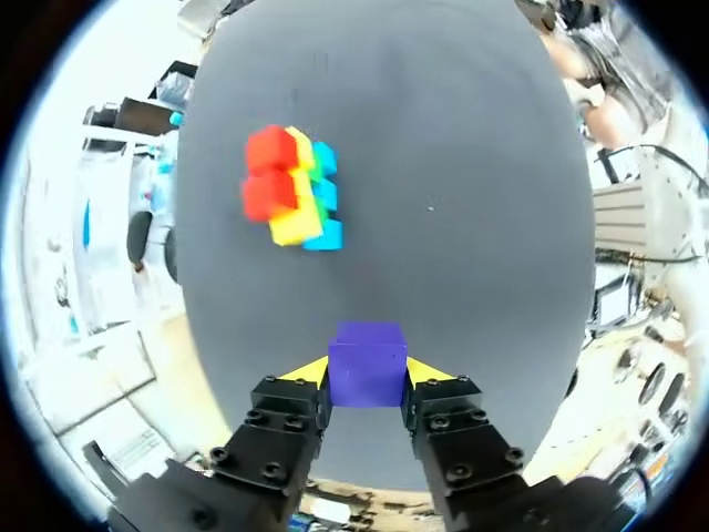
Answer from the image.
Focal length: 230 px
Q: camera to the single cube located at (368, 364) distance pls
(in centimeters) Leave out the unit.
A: 10
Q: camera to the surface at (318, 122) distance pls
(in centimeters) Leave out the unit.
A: 24
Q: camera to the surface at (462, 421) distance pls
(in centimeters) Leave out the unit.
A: 6
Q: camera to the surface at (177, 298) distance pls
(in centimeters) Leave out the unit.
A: 118
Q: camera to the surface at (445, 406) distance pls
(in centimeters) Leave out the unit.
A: 7
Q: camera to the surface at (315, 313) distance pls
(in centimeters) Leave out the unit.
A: 28
